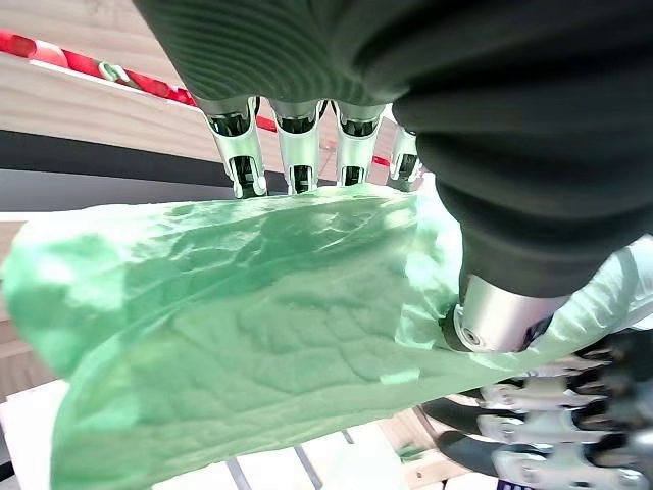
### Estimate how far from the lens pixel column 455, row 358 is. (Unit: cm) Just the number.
11.0

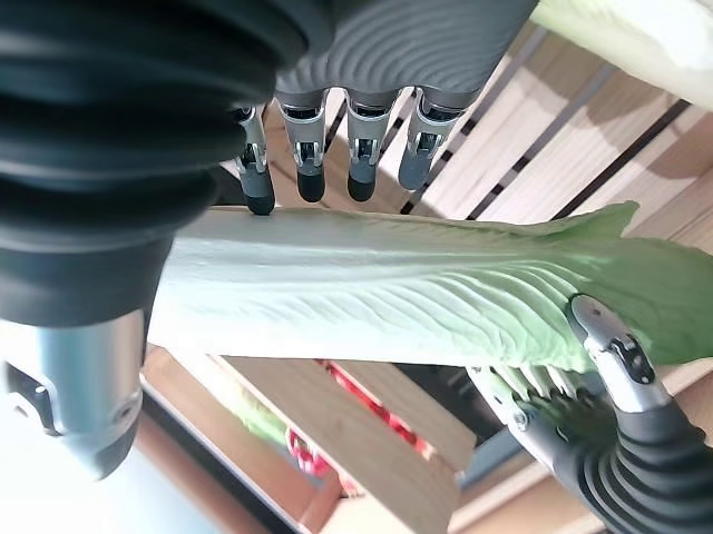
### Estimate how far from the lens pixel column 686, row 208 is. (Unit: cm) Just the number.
37.9

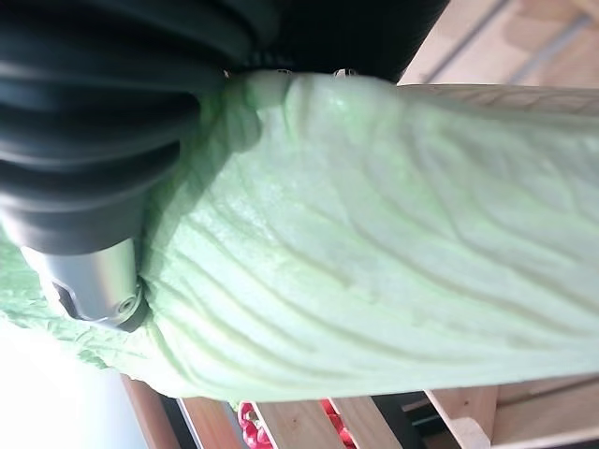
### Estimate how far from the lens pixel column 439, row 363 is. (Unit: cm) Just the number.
7.2

